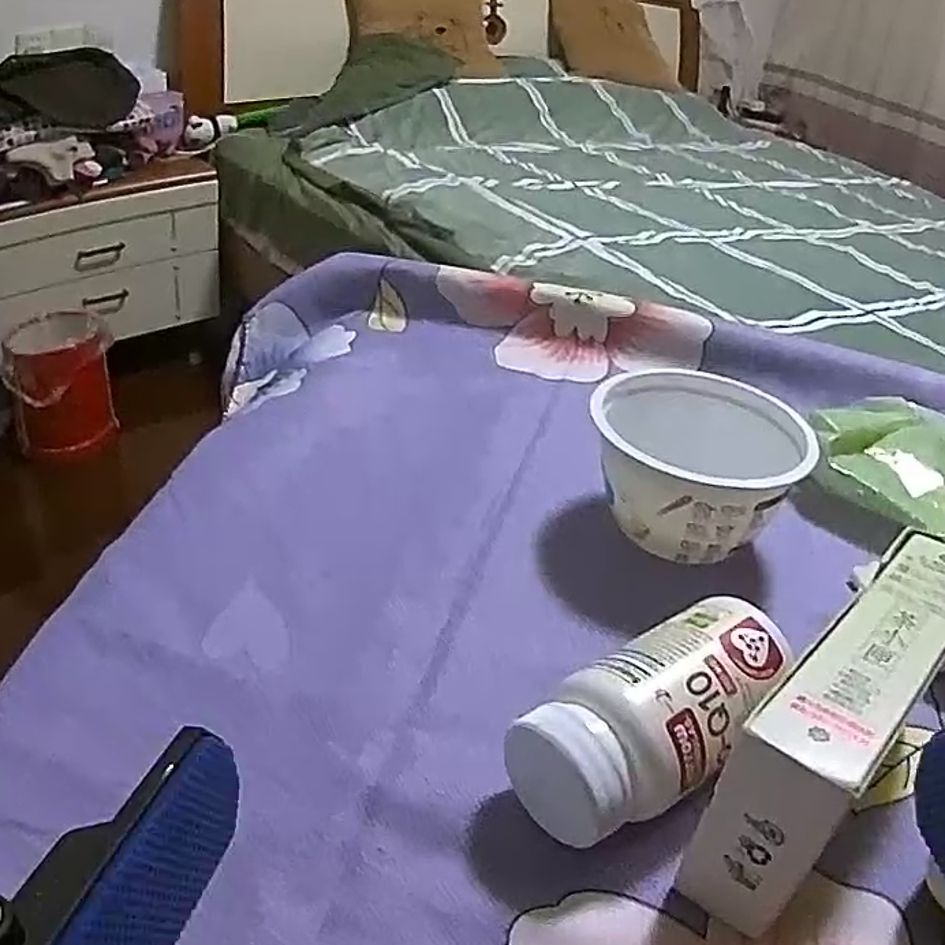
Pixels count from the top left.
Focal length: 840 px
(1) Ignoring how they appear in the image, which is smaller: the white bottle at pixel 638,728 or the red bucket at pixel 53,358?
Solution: the white bottle
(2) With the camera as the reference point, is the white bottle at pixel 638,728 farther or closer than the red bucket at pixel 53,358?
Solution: closer
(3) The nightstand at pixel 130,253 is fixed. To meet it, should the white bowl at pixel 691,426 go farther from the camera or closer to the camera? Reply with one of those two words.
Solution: farther
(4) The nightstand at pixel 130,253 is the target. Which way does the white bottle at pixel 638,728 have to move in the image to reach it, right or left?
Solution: left
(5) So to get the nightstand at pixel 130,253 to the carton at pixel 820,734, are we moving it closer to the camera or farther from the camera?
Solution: closer
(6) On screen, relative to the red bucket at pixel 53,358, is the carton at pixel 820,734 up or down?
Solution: down
